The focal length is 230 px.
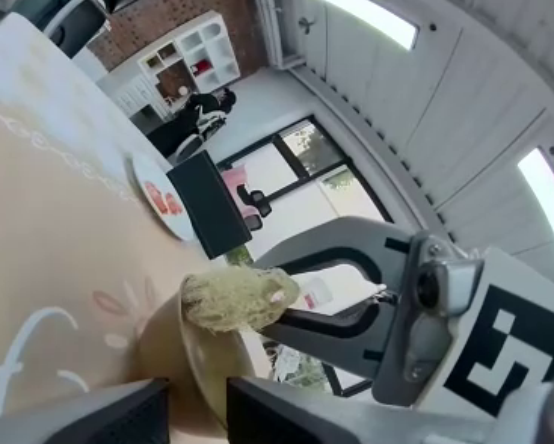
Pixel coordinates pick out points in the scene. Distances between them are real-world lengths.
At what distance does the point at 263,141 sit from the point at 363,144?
4.529 feet

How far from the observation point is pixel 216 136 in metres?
3.272

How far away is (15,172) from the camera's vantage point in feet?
0.243

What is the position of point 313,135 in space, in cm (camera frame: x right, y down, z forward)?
(57.0, -128.9, 353.5)

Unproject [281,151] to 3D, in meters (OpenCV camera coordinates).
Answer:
(0.089, -1.024, 3.448)

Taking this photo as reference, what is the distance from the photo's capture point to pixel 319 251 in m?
0.152

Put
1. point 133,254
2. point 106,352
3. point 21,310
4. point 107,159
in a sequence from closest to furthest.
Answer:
point 21,310, point 106,352, point 133,254, point 107,159

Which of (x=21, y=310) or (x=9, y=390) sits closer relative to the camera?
(x=9, y=390)

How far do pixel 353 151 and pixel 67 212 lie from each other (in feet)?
11.421

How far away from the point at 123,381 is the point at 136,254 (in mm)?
113

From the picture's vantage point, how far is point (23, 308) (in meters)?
0.050

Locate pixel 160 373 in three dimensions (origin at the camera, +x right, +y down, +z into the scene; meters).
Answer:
(-0.054, 0.075, 0.086)

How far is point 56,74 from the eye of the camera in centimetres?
16.4

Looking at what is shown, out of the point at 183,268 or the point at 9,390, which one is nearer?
the point at 9,390

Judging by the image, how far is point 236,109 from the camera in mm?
3422

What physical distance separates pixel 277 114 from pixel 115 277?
364.3 centimetres

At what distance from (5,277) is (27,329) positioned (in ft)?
0.083

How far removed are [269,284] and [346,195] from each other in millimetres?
3255

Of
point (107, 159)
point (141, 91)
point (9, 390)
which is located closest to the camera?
point (9, 390)

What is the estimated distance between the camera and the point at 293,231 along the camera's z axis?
3061 mm

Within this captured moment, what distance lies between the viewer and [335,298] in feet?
9.034

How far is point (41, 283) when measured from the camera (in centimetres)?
6.5
